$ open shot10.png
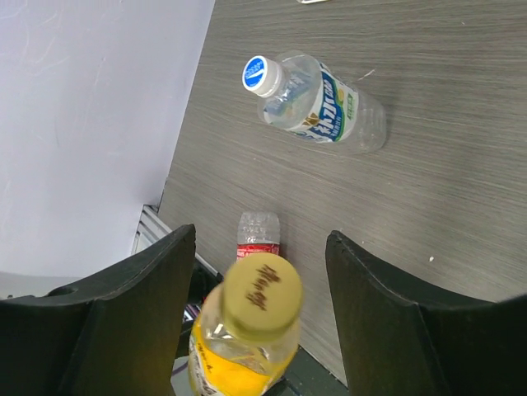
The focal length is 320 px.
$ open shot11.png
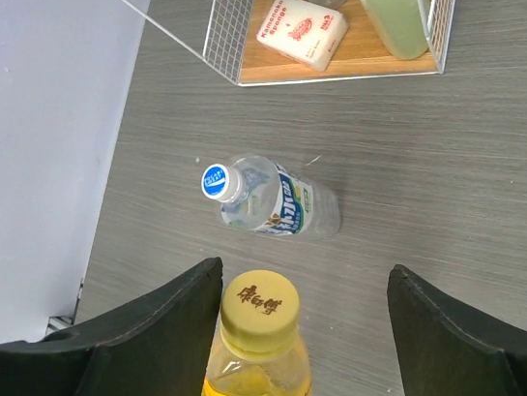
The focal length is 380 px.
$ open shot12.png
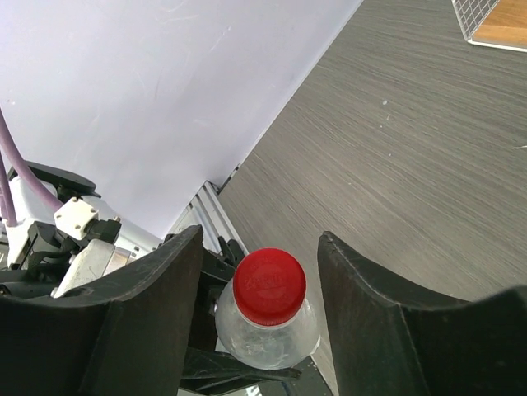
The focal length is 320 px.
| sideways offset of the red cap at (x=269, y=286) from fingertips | Right: 0.5 centimeters |
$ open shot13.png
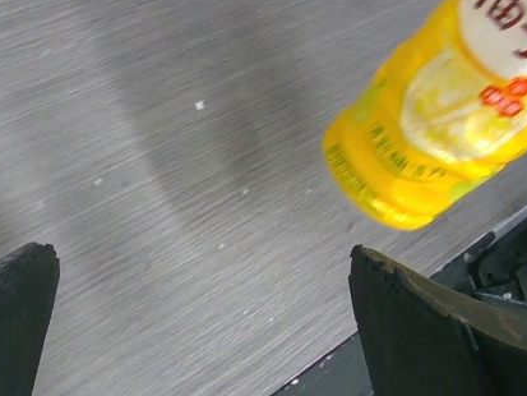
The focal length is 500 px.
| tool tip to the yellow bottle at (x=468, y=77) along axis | 6.6 centimeters |
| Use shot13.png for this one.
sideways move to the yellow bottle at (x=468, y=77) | Right: 9.7 centimeters |
